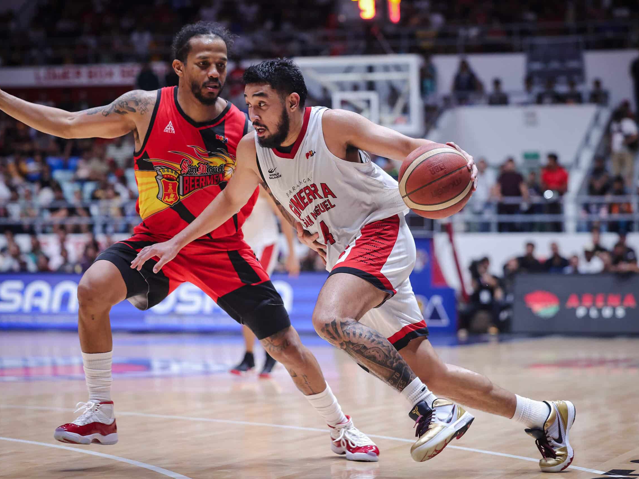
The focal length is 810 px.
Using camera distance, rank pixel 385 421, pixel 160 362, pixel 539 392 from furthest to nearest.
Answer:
pixel 160 362, pixel 539 392, pixel 385 421

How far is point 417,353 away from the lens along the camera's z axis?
159 inches

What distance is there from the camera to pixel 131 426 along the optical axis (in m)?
5.47

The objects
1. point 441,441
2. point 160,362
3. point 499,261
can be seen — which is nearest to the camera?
point 441,441

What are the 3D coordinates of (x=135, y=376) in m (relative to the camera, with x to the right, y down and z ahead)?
(-1.89, 1.41, 8.29)

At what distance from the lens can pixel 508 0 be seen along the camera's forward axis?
69.5ft

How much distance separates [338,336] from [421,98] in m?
16.1

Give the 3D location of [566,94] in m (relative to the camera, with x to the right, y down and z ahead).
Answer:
(5.71, -3.34, 18.80)

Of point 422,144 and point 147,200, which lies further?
point 147,200

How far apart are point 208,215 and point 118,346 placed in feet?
25.1

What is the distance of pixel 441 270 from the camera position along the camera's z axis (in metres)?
13.2

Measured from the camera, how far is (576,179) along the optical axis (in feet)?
58.8

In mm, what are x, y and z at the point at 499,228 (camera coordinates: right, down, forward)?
(3557, -217, 16069)

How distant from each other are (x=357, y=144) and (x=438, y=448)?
1560mm

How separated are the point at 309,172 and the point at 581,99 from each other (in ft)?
53.0

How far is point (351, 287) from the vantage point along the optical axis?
3.87 m

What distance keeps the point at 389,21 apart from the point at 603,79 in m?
5.31

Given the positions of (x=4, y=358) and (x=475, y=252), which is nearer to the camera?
(x=4, y=358)

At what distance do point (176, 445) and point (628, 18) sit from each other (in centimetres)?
1840

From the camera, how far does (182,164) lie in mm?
4824

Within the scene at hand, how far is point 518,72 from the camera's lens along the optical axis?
19.7 m

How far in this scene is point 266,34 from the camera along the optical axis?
827 inches

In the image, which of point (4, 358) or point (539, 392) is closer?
point (539, 392)
